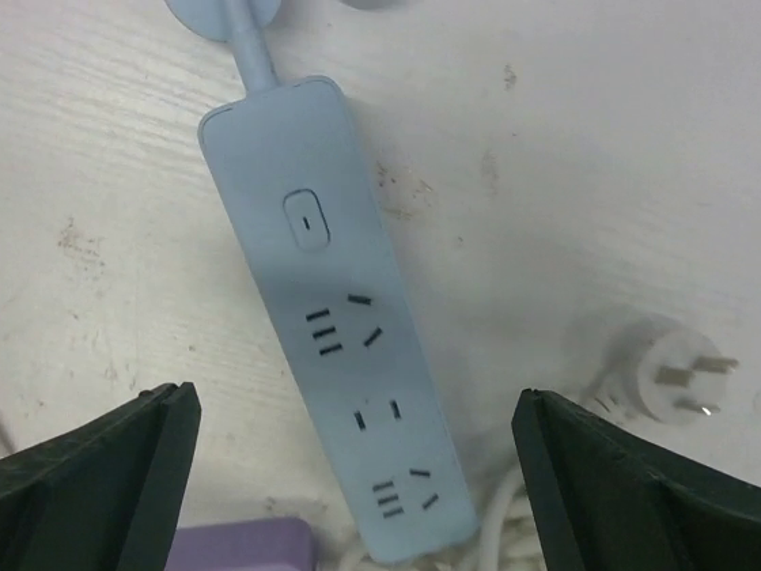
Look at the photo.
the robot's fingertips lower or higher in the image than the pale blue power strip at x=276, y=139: lower
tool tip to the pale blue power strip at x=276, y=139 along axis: 2.7 in
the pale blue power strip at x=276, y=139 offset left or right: left 0.9 in
